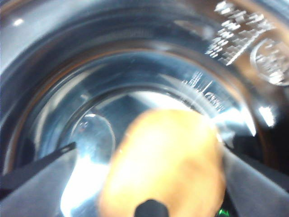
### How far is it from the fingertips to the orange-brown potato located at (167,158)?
4.6 centimeters

